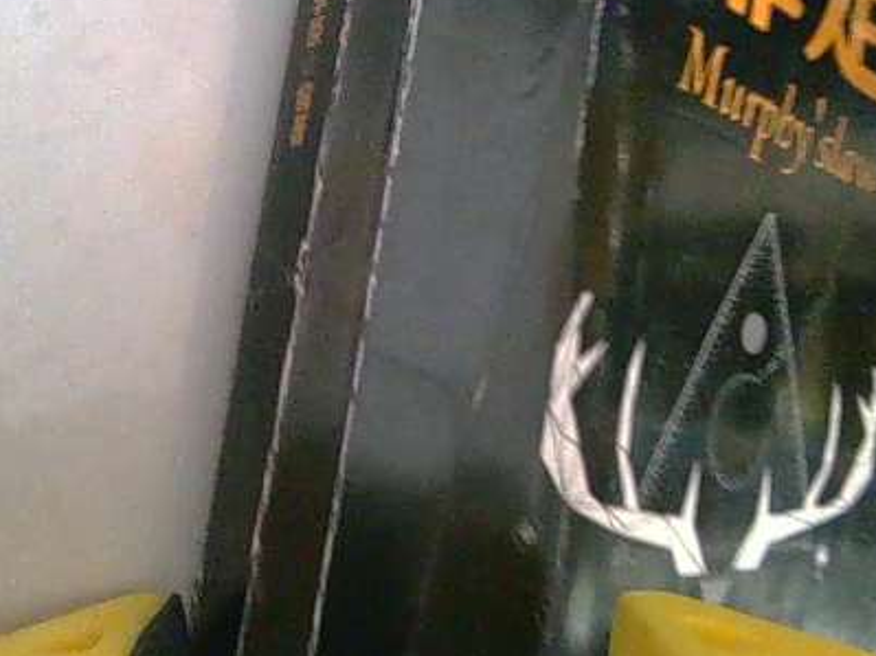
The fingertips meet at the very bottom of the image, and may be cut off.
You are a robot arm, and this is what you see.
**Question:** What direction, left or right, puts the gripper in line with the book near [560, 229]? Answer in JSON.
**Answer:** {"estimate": "right"}

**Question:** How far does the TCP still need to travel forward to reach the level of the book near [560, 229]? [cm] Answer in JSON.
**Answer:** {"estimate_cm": 2.1}

